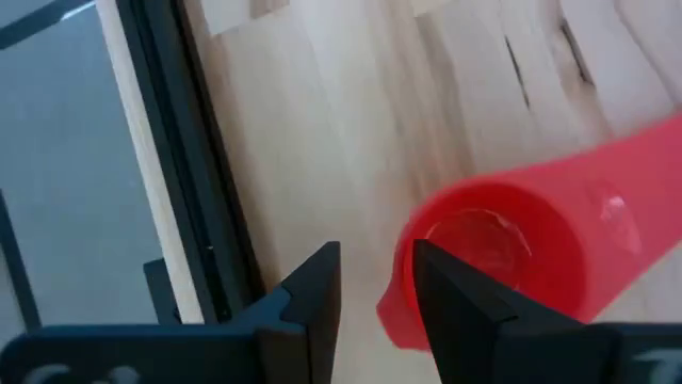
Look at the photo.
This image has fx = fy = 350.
(1) how far away is the spot at pixel <230, 24> from the camera in this shot
No need to be exact.
Solution: 17 centimetres
(2) Report the depth value at the red cup near <501, 256>. No need to be exact.
Solution: 12 centimetres
(3) Along the viewing direction, how far away is the spot at pixel <609, 63>? No need to be exact.
Solution: 13 centimetres
(4) Need depth of the spot at pixel <277, 302> from the camera. No need to be exact.
Solution: 7 centimetres
(5) Would the spot at pixel <285, 66> be farther from the viewpoint than the spot at pixel <122, 239>?
Solution: No
(6) Estimate the camera's range to the spot at pixel <260, 45>. No need to be exact.
Solution: 16 centimetres
(7) What depth would a depth sensor at the camera report for the spot at pixel <38, 246>? No need to be exact.
Solution: 87 centimetres
(8) What's the length of the vector from the spot at pixel <609, 63> to the red cup near <501, 256>? No need to be exact.
Solution: 8 centimetres
